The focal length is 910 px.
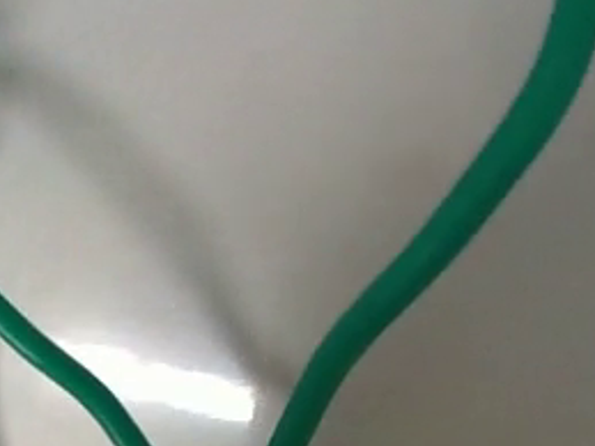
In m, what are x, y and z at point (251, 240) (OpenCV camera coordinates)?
(-0.005, 0.002, 0.092)

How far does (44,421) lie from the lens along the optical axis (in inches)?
4.15

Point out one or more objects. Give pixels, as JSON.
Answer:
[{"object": "green cable", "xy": [396, 297]}]

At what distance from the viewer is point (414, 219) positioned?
0.086m

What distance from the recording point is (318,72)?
8.6 centimetres

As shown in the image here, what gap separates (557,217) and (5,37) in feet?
0.191

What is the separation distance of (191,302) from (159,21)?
29 millimetres

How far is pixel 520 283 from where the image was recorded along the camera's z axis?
85 mm

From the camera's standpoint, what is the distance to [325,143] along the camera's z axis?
3.43 inches

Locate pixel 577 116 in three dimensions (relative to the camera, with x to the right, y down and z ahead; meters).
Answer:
(0.024, -0.009, 0.080)

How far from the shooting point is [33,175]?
98 mm

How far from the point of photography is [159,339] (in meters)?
0.098

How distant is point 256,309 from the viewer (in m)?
0.093

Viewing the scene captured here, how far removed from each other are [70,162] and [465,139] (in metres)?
0.041
